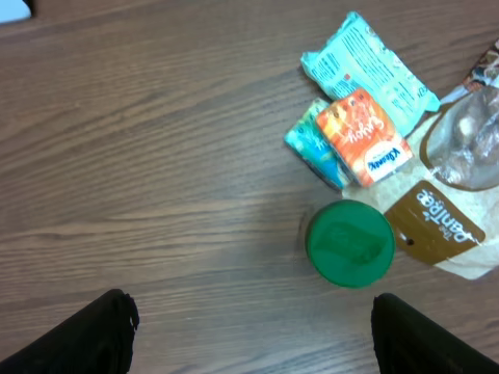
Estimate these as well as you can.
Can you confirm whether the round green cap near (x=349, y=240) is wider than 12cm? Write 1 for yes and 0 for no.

0

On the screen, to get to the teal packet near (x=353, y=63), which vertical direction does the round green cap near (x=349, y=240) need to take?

up

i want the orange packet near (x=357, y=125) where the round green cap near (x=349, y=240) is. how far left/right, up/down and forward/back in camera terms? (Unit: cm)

1.4cm left, 9.2cm down and 3.0cm back

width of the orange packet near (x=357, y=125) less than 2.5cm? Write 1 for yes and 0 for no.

0

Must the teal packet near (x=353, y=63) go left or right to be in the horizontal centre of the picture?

left

